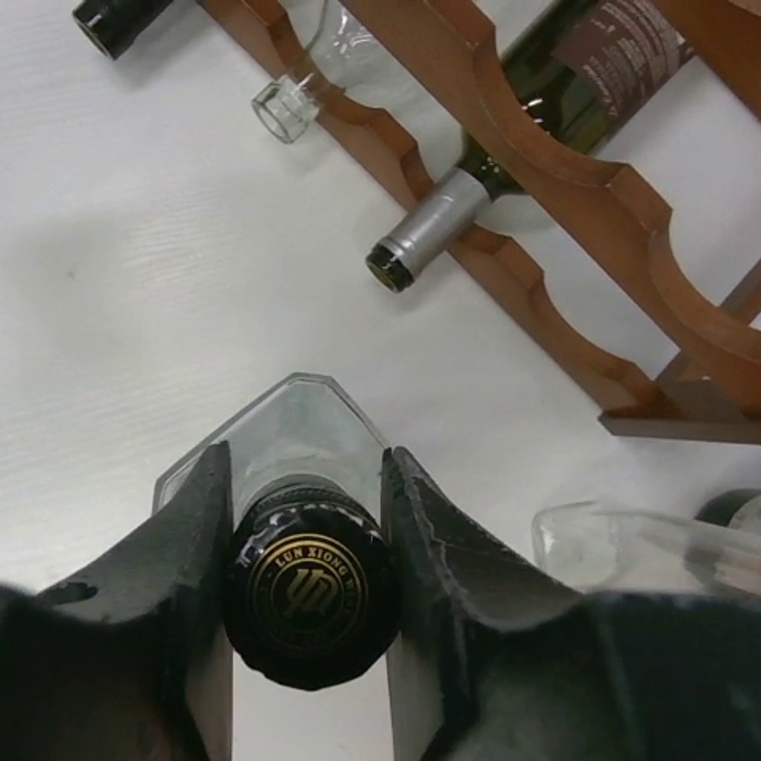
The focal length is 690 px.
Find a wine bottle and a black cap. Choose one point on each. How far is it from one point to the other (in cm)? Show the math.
Wine bottle: at (601, 51), depth ≈ 32.9 cm
Black cap: at (311, 579), depth ≈ 10.2 cm
Gap across the image ≈ 23.3 cm
Depth gap = 32.9 - 10.2 = 22.7 cm
Total distance = √(gap across the image² + depth gap²) = √(23.3² + 22.7²) = 32.5 cm
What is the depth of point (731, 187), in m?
0.42
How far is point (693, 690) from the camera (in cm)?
3.1
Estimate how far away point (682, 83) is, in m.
0.42
